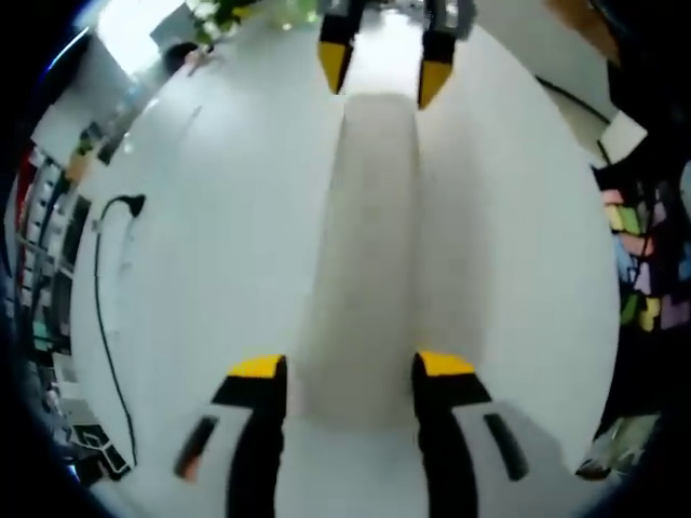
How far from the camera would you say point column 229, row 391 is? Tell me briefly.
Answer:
Roughly 69 mm.
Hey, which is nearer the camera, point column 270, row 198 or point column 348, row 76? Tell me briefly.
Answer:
Point column 270, row 198, it seems.
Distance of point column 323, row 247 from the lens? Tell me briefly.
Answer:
Maybe 146 mm.
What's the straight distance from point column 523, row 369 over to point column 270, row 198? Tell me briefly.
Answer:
Best guess: 230 mm.
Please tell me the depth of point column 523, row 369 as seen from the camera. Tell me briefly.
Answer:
105 mm.
